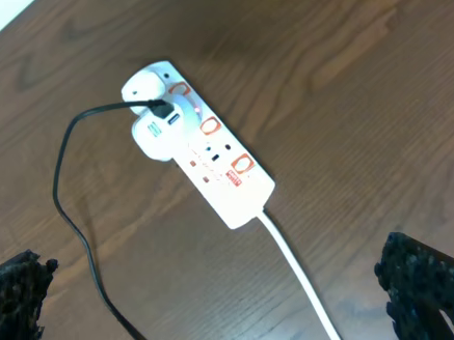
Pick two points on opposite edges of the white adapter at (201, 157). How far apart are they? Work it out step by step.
True span ≈ 20.7 cm
Endpoints: (131, 77), (253, 216)
Apparent span = √((253 - 131)² + (216 - 77)²) = 185 px
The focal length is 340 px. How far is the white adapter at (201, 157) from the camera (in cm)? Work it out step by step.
Distance from the camera = focal length · true span / apparent span = 340 · 20.7 / 185 = 38.0 cm
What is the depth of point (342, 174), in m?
0.35
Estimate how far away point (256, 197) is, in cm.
34.1
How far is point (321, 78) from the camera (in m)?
0.37
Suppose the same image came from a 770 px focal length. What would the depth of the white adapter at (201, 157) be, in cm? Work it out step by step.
Distance from the camera = focal length · true span / apparent span = 770 · 20.7 / 185 = 86.2 cm
